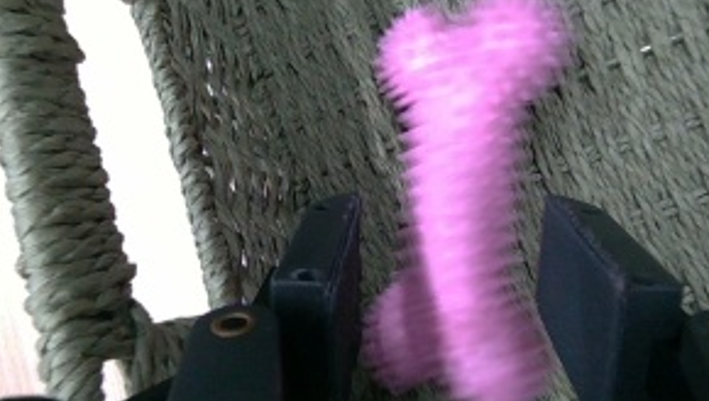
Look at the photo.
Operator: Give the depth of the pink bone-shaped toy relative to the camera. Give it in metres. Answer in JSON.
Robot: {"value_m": 0.153}
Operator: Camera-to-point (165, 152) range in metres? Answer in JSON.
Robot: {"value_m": 0.222}
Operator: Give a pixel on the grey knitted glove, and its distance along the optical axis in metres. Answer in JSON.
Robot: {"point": null, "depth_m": null}
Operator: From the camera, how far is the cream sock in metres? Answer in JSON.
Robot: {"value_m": null}
